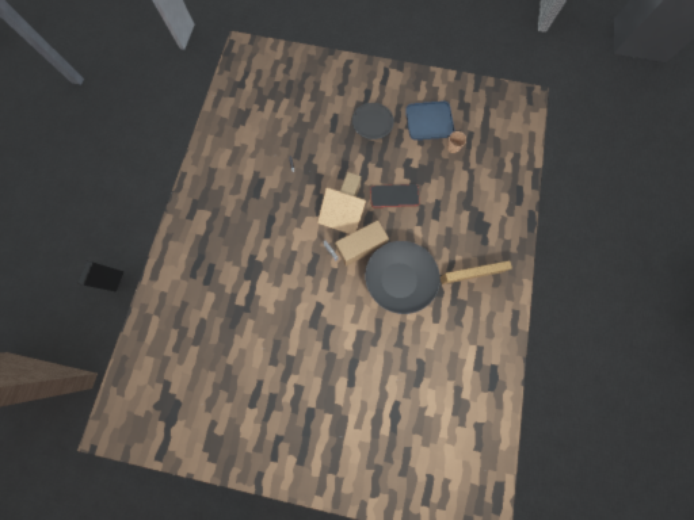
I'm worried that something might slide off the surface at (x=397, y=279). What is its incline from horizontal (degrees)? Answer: 0
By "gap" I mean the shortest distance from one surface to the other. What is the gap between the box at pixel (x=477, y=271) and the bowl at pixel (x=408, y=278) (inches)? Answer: 0.7
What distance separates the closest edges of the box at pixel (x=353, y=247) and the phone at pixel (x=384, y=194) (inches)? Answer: 2.5
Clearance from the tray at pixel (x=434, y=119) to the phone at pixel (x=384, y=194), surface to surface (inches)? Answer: 6.1
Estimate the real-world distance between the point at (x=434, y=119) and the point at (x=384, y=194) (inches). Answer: 12.4
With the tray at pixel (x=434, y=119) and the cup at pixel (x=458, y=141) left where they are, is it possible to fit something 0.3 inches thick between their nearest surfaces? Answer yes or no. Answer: yes
